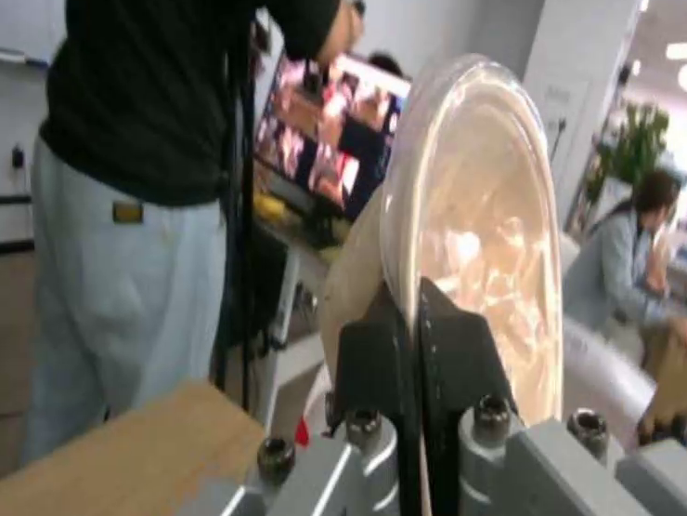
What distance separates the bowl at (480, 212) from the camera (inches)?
about 8.0 inches
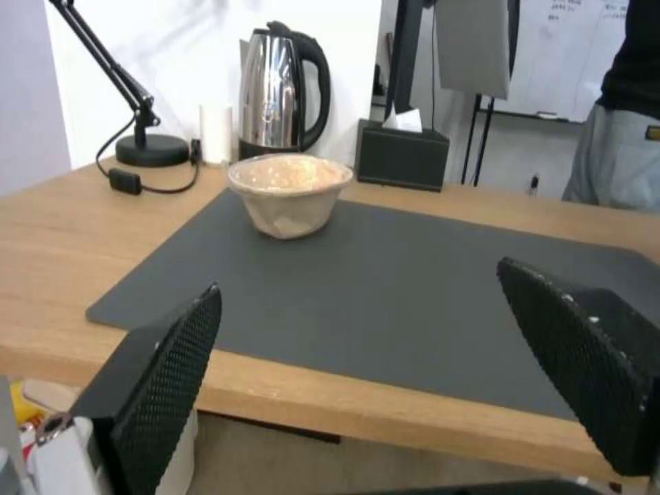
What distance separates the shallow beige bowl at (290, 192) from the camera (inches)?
about 16.6 inches
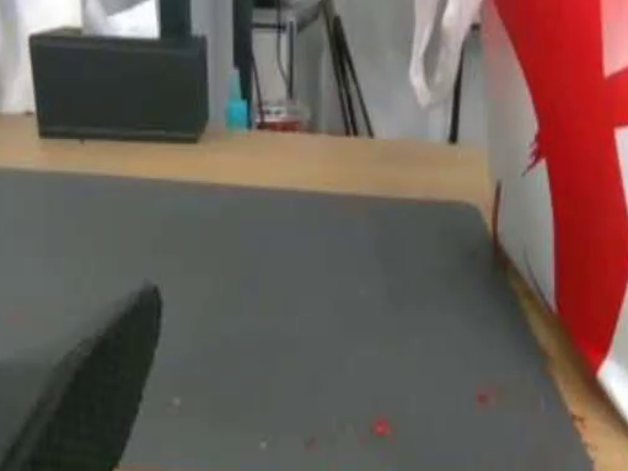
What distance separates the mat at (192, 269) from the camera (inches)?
about 18.9 inches
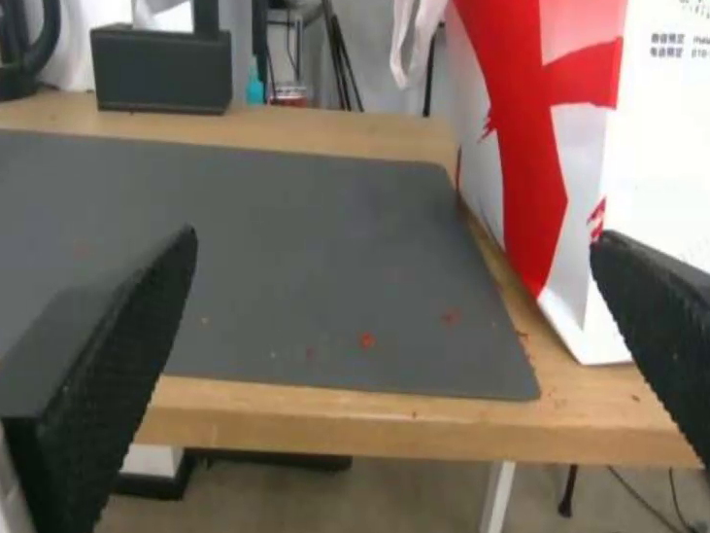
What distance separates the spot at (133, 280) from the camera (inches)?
about 3.6 inches
